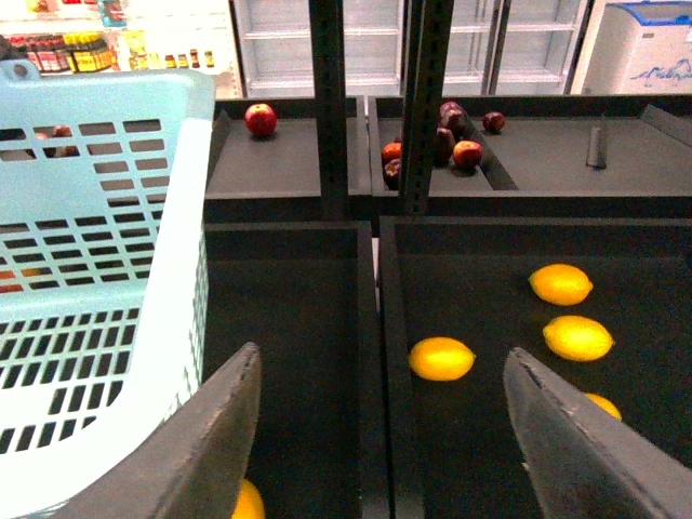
- lateral gap from the jaws to the basket at [98, 271] (cm; use signs: + is right): -23.1
- remaining TCP advance to the basket at [98, 271] (cm): 25.4
